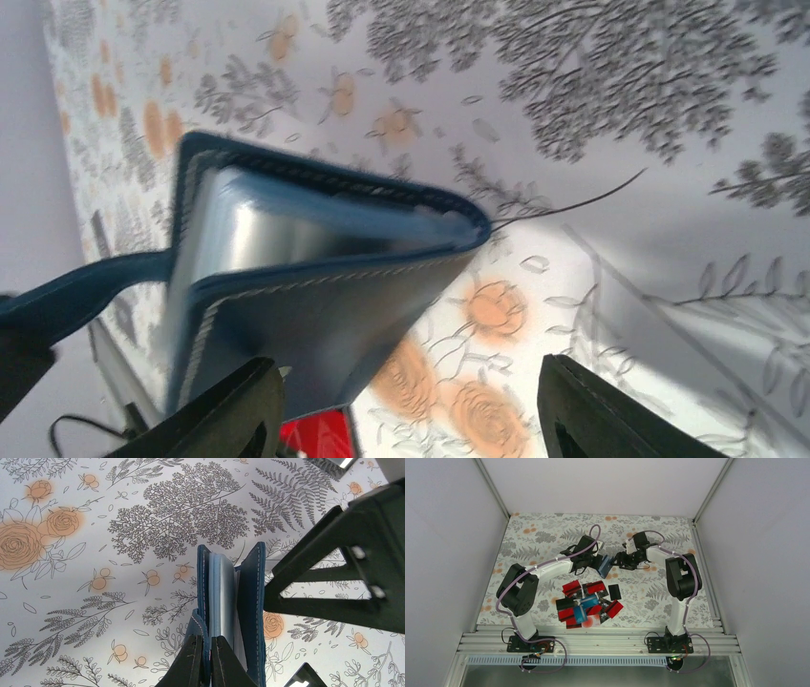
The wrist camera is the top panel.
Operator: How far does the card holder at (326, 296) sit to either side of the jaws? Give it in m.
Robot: Left: 0.020 meters
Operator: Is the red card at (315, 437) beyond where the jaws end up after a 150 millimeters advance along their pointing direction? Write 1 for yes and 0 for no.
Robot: 0
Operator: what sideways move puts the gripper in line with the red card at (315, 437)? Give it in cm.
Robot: Left: 5.1 centimeters
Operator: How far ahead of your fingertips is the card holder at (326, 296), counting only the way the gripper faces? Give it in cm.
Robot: 0.5 centimeters
